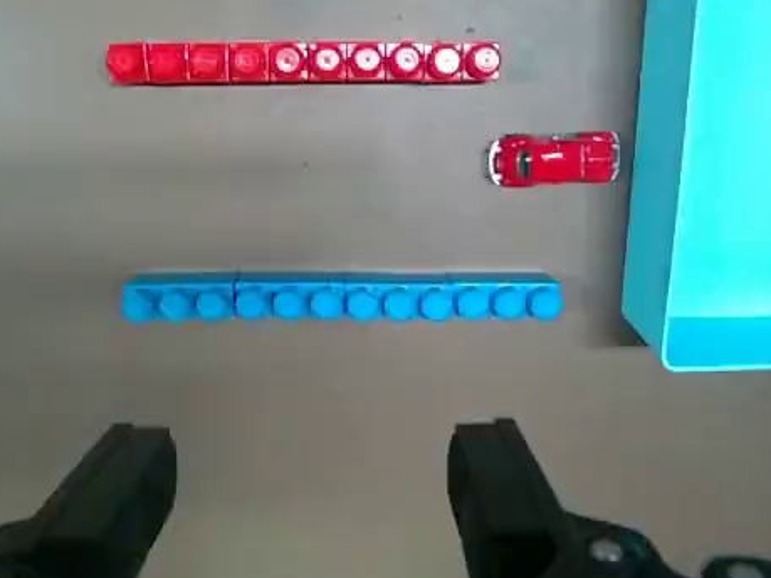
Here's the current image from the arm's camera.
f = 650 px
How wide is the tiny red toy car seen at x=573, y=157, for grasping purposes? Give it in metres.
It measures about 0.043 metres.

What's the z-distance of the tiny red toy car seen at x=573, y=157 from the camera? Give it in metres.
Its depth is about 0.551 metres.

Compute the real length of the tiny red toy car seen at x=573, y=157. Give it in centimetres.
Probably 11.1 centimetres.

